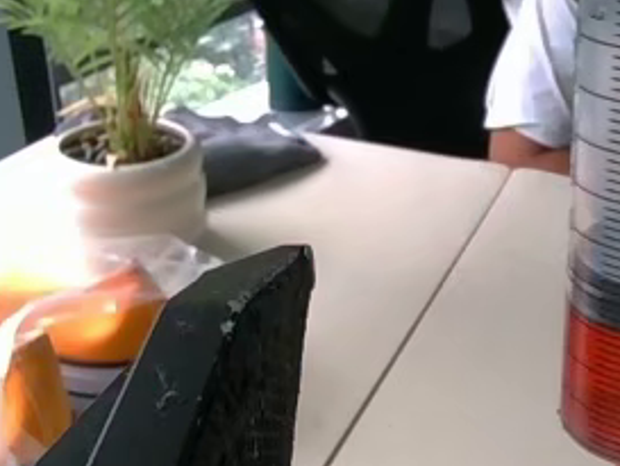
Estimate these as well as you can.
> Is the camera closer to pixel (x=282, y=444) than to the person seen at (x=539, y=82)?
Yes
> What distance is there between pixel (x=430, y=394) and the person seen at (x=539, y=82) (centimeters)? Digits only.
56.5
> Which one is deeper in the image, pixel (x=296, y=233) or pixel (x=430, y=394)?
pixel (x=296, y=233)
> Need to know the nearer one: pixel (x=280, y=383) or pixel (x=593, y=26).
pixel (x=280, y=383)
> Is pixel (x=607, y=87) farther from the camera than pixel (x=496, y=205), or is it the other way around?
pixel (x=496, y=205)
